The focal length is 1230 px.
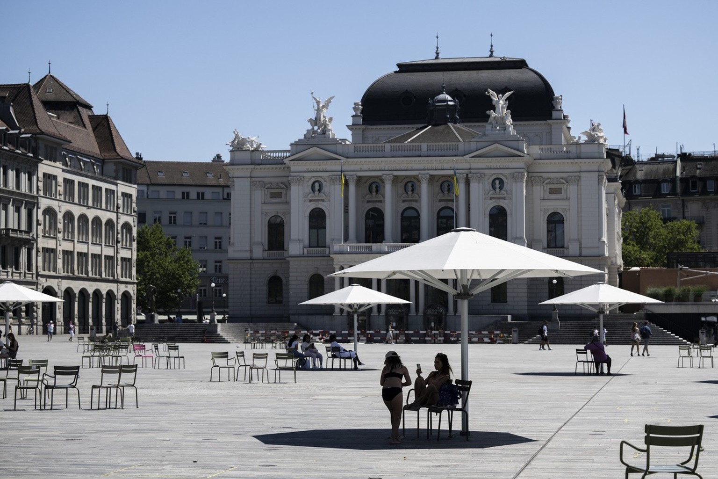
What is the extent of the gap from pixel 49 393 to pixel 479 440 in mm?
13825

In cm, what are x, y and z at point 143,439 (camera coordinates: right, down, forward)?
(-356, 331, 2030)

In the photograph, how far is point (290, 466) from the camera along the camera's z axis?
17.2 metres

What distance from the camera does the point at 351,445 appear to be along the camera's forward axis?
19875 mm

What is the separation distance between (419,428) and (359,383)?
47.9 feet

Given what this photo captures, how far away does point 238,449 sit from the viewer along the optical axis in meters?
19.1

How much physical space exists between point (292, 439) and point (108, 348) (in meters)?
29.3

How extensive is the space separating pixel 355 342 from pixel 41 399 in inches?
836

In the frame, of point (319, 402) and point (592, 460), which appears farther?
point (319, 402)

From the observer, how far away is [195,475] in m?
16.4

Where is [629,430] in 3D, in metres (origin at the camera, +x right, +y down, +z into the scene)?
(4.86, 3.43, 22.03)

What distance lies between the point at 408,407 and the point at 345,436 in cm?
127

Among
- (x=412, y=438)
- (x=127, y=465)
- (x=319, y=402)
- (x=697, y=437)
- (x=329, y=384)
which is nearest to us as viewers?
(x=697, y=437)

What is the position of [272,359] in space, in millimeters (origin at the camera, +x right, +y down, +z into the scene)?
(-3707, 5126, 52438)

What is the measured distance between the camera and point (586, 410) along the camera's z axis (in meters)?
26.4

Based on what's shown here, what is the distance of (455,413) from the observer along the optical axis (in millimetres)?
25531

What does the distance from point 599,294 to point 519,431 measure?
2930 cm

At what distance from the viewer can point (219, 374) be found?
38875mm

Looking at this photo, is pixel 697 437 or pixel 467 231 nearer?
pixel 697 437

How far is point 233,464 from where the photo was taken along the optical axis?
17.4 metres

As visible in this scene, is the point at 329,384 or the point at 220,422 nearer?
the point at 220,422

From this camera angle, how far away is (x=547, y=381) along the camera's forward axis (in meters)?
37.2

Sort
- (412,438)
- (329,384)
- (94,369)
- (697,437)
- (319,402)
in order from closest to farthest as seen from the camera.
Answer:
(697,437), (412,438), (319,402), (329,384), (94,369)
